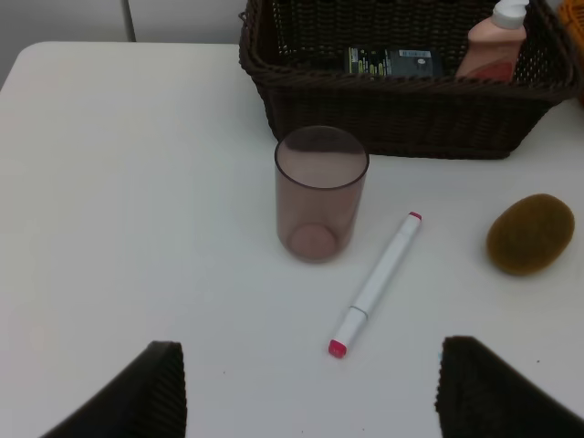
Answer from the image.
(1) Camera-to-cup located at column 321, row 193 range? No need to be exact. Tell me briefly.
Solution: 384 mm, roughly.
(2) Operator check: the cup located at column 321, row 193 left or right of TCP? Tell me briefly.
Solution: The cup located at column 321, row 193? right.
